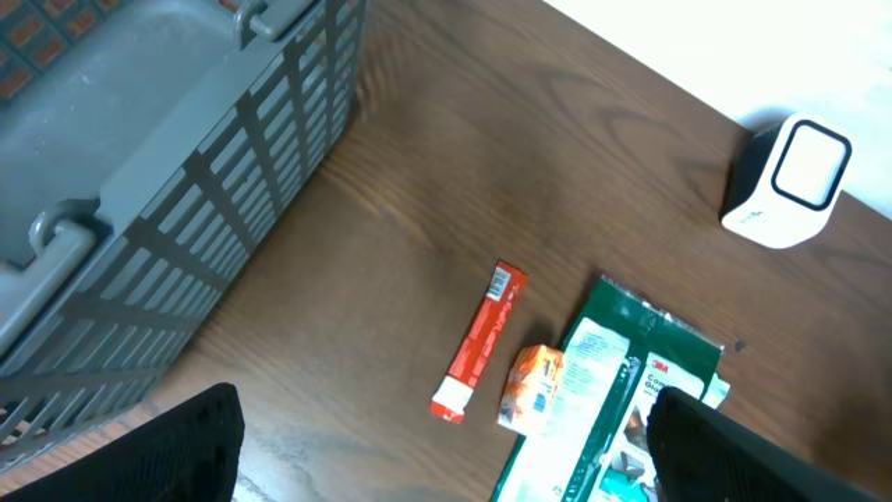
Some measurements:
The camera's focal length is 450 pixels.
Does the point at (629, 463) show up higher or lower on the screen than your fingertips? lower
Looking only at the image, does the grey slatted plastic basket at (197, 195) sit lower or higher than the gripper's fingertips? higher
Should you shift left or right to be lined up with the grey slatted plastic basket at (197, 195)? left
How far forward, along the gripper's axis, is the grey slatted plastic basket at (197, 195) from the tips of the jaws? 13.9 centimetres
